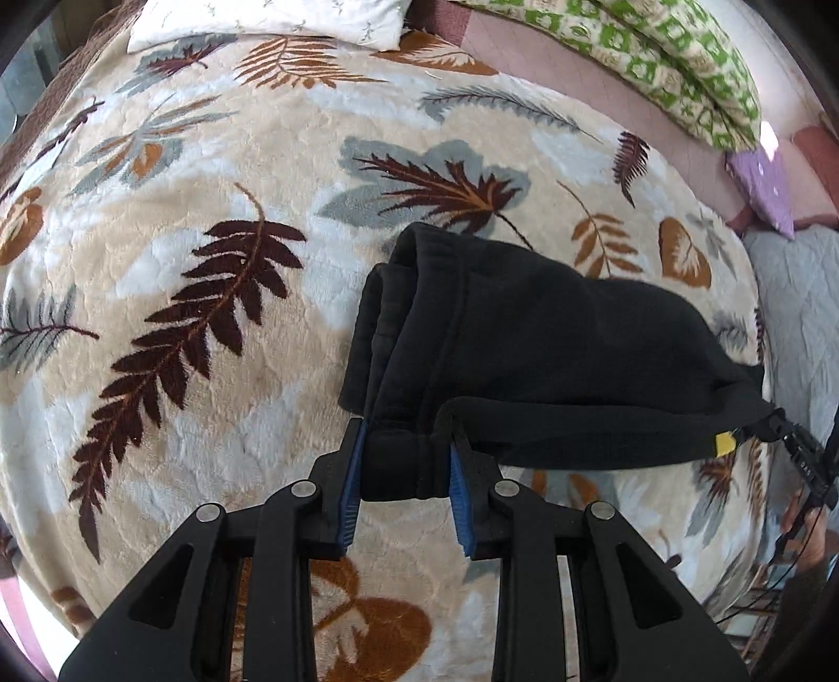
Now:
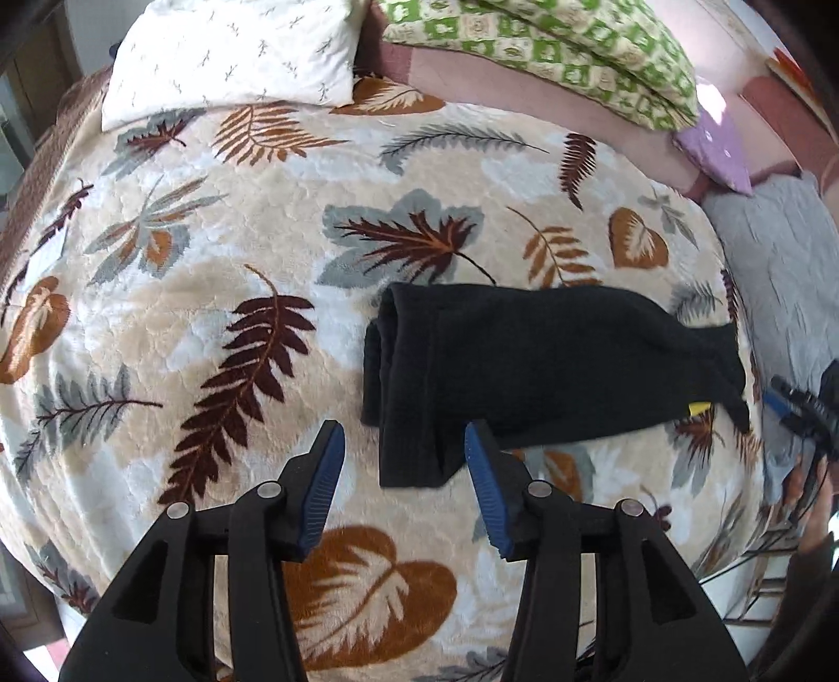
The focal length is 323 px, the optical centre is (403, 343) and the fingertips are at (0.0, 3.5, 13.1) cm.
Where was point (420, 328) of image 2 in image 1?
[446, 281]
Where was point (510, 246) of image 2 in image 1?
[557, 223]
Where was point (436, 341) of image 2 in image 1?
[463, 301]
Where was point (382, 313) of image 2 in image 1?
[393, 263]
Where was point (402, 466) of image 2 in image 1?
[388, 468]
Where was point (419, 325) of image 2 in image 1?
[445, 277]
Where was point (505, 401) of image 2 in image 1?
[530, 394]
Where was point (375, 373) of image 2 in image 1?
[366, 341]
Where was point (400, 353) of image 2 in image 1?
[418, 308]
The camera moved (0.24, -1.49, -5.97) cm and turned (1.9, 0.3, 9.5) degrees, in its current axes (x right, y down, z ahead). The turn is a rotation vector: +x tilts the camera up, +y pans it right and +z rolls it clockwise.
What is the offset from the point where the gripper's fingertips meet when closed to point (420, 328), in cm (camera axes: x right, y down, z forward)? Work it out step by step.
In image 1: (446, 281)
Lens distortion: small
Corrected for the turn = (446, 281) rotated by (-1.9, -0.3, -9.5) degrees = (434, 286)
Disparity in y = 286 − 328 = -42 px
Pixels from centre = 286 − 343 = -57 px
Depth = (focal length × move down − pixels from centre × move ahead) / disparity = (323 × (-1.49) − (-57) × (-5.97)) / (-42) = (-481.27 − 340.29) / (-42) = -821.56 / (-42) = 19.6 cm
Right of the camera = (x − centre x) × depth / focal length = (420 − 403) × 19.6 / 323 = 1.0 cm
Down from the camera = (y − centre y) × depth / focal length = (328 − 343) × 19.6 / 323 = -0.9 cm
Offset = (right, down, depth) − fingertips = (1.0, -0.9, 19.6) − (0.0, 3.5, 13.1) = (1.0, -4.4, 6.5) cm
Between the fingers? no
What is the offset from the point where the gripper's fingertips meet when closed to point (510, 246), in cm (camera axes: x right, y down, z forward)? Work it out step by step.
In image 1: (557, 223)
Lens distortion: too large to triangulate
Depth ≈ 28.5 cm
Right of the camera ≈ 10.2 cm
Down from the camera ≈ -9.2 cm
Offset = (right, down, depth) − fingertips = (10.2, -9.2, 28.5) − (0.0, 3.5, 13.1) = (10.2, -12.7, 15.4) cm
Between the fingers? no
